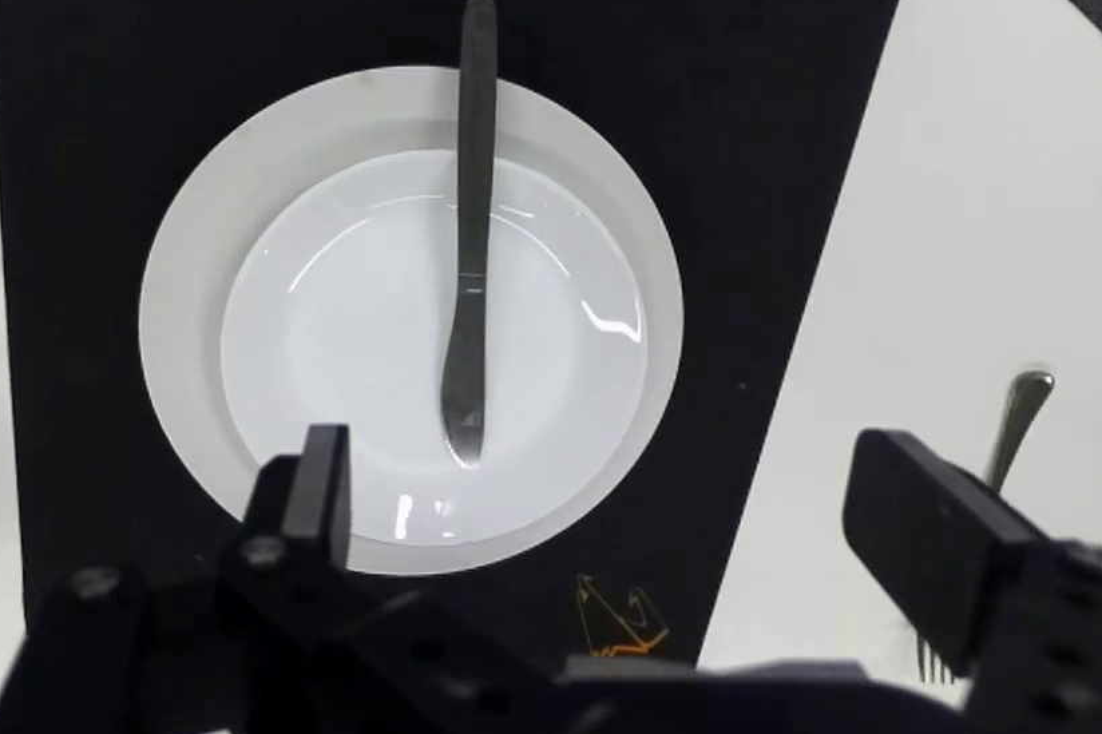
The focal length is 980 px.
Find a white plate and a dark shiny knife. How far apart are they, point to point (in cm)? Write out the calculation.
White plate: at (355, 137), depth ≈ 38.7 cm
Dark shiny knife: at (479, 56), depth ≈ 36.0 cm
Difference in the image plane ≈ 5.3 cm
Depth difference = 38.7 - 36.0 = 2.7 cm
Straight-line distance = √(difference in the image plane² + depth difference²) = √(5.3² + 2.7²) = 5.9 cm
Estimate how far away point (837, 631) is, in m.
0.532
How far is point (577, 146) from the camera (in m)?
0.388
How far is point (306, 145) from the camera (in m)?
0.388
